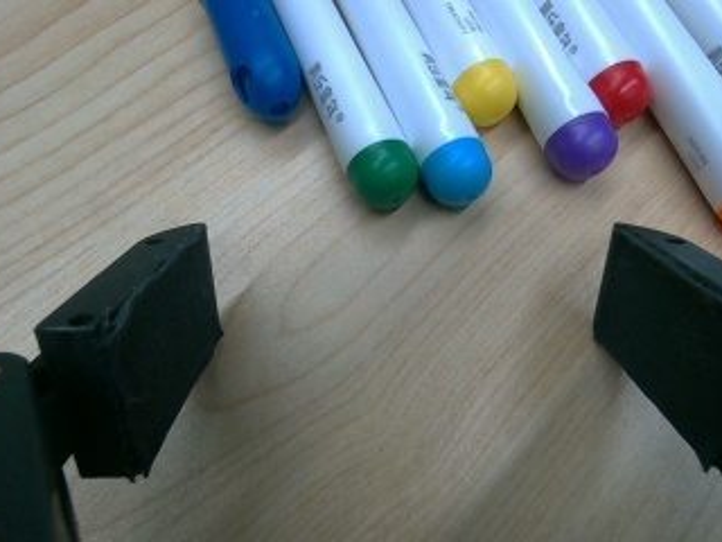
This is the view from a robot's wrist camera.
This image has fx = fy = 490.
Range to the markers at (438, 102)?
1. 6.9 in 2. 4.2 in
2
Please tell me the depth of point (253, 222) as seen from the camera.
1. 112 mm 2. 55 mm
1
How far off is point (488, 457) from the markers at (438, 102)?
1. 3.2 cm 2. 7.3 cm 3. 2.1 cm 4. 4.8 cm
2
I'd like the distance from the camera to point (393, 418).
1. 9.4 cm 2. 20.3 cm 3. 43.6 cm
1
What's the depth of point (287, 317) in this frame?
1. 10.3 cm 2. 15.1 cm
1
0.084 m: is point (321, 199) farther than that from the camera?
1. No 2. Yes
2
